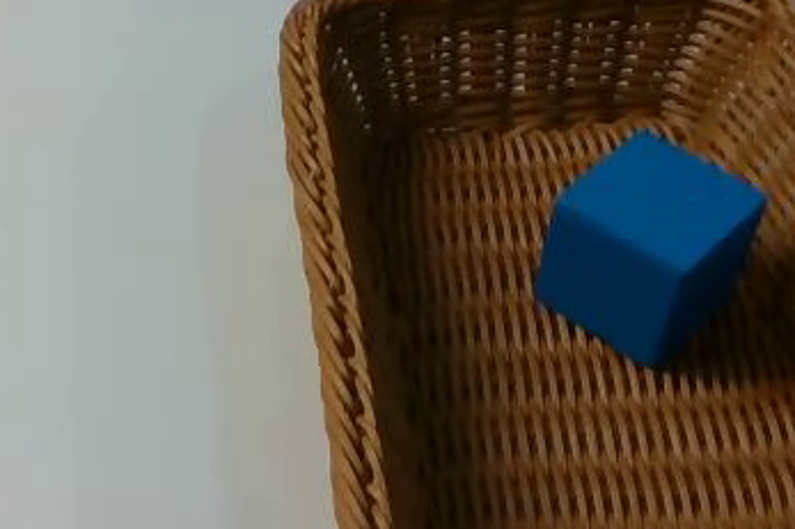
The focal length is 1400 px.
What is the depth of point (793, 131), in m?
0.512
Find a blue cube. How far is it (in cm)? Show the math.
Location: (651, 232)
Edge pixels: (599, 335), (690, 154)
Apparent span = √((690 - 599)² + (335 - 154)²) = 203 px
True span ≈ 6.8 cm
Depth = focal length · true span / apparent span = 1400 · 6.8 / 203 = 46.9 cm
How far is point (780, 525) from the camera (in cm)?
45.1
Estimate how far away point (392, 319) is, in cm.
51.2
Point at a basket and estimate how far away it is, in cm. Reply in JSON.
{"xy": [569, 518], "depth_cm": 45.4}
